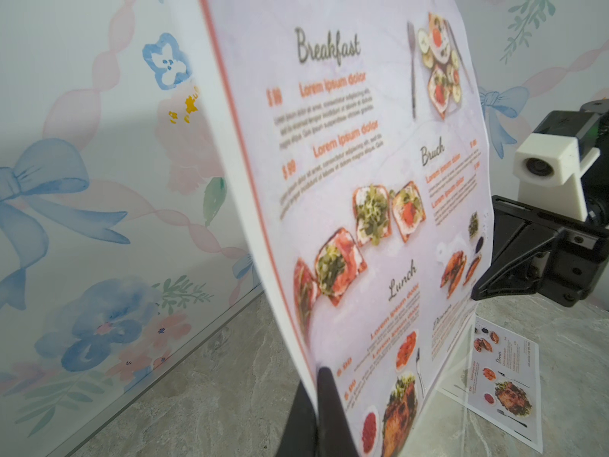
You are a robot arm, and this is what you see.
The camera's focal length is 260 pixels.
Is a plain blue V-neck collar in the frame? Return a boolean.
false
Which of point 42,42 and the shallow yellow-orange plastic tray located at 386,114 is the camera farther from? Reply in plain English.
I can't tell, because I don't see any shallow yellow-orange plastic tray.
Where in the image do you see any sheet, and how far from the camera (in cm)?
353,178, 10 centimeters
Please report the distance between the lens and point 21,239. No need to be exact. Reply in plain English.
The distance between the lens and point 21,239 is 31 centimeters.
